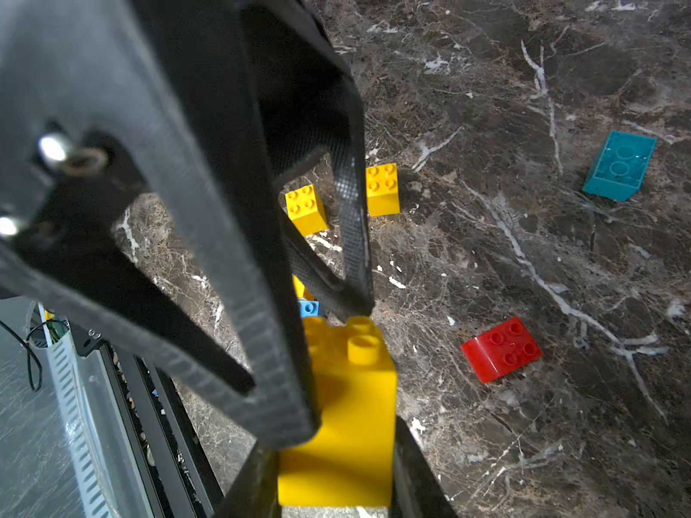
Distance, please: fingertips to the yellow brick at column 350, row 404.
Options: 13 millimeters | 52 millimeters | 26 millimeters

26 millimeters

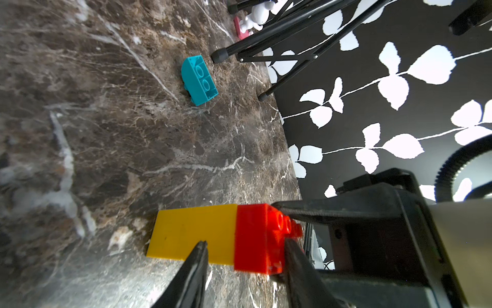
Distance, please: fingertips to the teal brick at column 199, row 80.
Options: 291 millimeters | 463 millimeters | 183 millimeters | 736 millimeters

183 millimeters

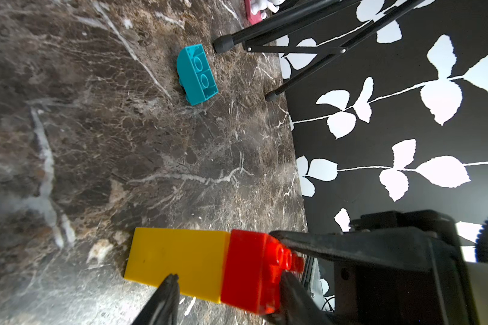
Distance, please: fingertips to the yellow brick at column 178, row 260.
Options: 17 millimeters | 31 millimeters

31 millimeters

